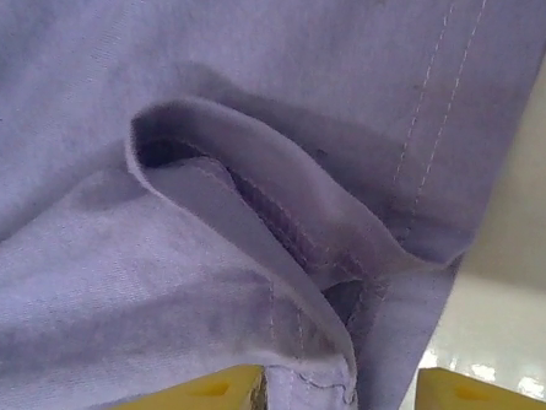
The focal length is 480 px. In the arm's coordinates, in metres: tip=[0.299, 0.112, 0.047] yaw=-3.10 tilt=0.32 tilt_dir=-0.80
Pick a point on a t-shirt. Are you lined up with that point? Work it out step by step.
T-shirt: at (253, 44)
Where the gripper would land: (369, 316)
Offset right in the picture: about -0.029 m
Offset up in the picture: about 0.067 m
Picture right, in the arm's axes = (cos(yaw), sin(yaw)) = (cos(-3.10), sin(-3.10)) = (-0.999, -0.042)
Picture up, in the arm's axes = (-sin(yaw), cos(yaw)) = (0.042, -0.999)
Move = offset right * picture right + offset up * picture up = -0.029 * (-0.999, -0.042) + 0.067 * (0.042, -0.999) = (0.032, -0.066) m
Target = tip + move = (0.299, 0.112) + (0.032, -0.066) = (0.331, 0.046) m
Distance to move = sqrt(0.032^2 + (-0.066)^2) = 0.073 m
Lined up (within 0.02 m)? 0.073 >= 0.02, so no
